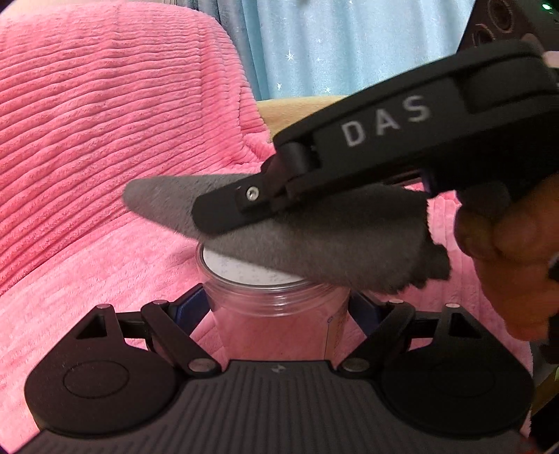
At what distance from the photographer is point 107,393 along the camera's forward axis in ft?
0.148

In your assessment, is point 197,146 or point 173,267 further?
point 197,146

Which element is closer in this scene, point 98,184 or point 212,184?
point 212,184

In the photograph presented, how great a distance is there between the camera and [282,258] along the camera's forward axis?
4.36 inches

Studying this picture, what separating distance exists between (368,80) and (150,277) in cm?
65.8

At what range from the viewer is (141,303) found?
21.2cm

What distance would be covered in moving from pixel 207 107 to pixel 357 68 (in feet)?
1.287

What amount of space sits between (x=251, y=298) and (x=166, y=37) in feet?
1.791

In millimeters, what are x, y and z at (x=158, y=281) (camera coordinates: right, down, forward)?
(-122, 48, 241)

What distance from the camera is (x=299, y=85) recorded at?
1.997 ft

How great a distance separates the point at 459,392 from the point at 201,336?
6.70 inches

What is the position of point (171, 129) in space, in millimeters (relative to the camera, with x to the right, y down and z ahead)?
(-209, -198, 445)

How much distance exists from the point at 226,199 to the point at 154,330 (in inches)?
2.58

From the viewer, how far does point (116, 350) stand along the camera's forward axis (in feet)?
0.204

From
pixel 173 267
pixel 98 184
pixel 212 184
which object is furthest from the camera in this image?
pixel 98 184

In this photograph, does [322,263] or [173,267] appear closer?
[322,263]

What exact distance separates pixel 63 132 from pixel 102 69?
0.120 meters

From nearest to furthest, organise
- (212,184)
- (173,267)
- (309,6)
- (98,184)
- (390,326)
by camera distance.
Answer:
1. (390,326)
2. (212,184)
3. (173,267)
4. (98,184)
5. (309,6)

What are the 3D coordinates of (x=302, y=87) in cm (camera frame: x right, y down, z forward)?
(5.4, -37.6, 61.0)

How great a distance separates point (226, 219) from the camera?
0.393 feet

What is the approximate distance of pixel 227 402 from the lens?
0.165ft

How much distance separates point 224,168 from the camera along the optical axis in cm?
56.2

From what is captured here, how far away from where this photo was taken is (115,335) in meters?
0.071
